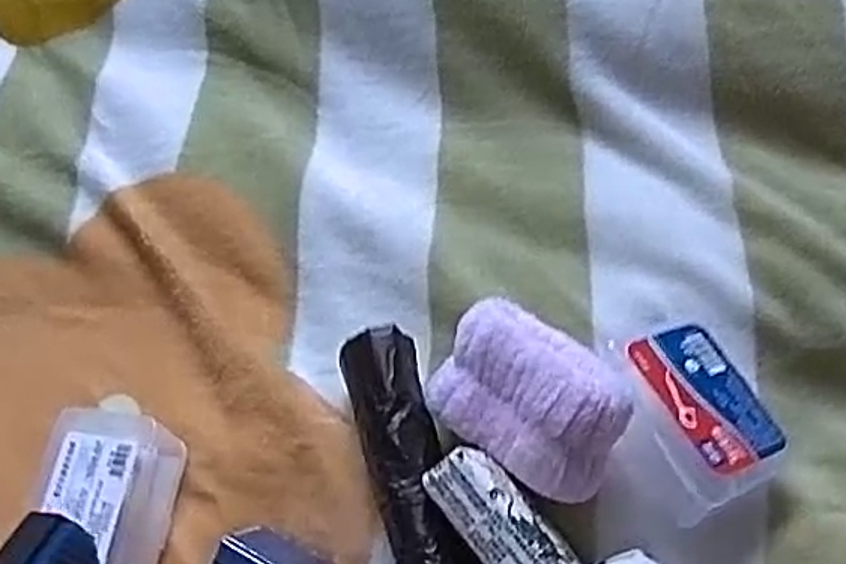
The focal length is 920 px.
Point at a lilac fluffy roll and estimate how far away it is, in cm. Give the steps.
Position in the image: (538, 397)
Edges: (449, 354), (614, 450)
Span in pixels = √((614 - 449)² + (450 - 354)²) = 191 px
Real span ≈ 7.5 cm
Depth = focal length × real span / span in pixels = 920 × 7.5 / 191 = 36.1 cm
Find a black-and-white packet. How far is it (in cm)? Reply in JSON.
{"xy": [498, 519], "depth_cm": 31.6}
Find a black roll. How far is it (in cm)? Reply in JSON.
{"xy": [416, 515], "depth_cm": 33.6}
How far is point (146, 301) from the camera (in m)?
0.438
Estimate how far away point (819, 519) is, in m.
0.340
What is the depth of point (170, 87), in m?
0.493
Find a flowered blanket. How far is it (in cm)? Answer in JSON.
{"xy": [483, 75], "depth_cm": 47.0}
